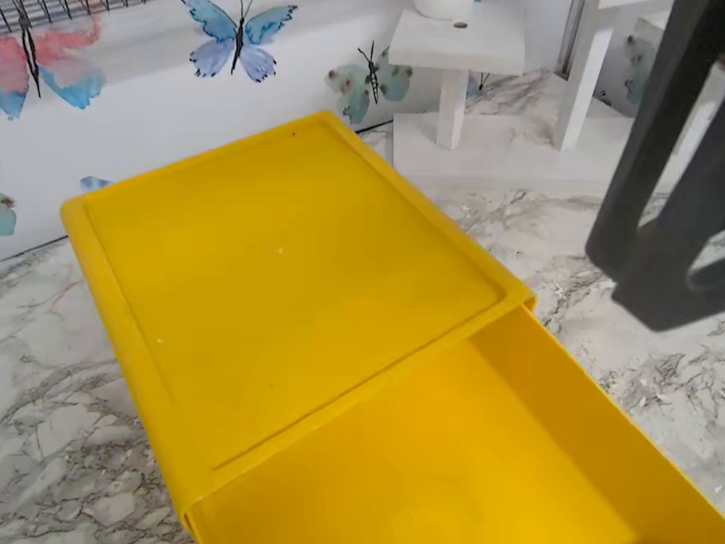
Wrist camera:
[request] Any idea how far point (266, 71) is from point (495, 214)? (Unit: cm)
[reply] Approximately 33.5 centimeters.
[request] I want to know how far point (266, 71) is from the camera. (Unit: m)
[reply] It's 0.673 meters away.
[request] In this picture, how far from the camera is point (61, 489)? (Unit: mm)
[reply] Roughly 414 millimeters.
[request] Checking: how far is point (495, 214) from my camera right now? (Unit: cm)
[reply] About 64.1 centimeters from the camera.
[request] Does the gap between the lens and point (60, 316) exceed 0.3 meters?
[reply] Yes
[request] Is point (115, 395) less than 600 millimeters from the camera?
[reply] Yes
